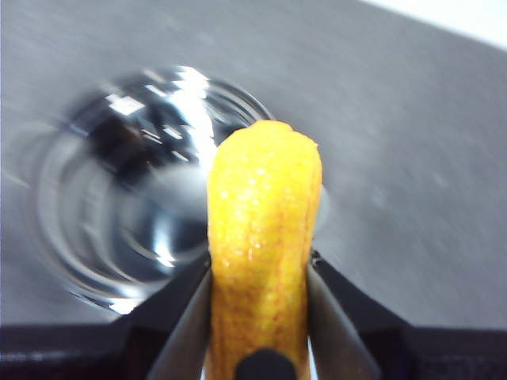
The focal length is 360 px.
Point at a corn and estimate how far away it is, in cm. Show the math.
Pixel: (264, 181)
Endpoints: (210, 249), (309, 250)
Size in the image = sqrt((309 - 210)^2 + (250 - 249)^2) = 99 px
True size ≈ 3.0 cm
Distance from the camera = focal length * true size / size in the image = 360 * 3.0 / 99 = 10.9 cm
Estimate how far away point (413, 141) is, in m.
0.502
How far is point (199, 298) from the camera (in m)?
0.099
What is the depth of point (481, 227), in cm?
45.2
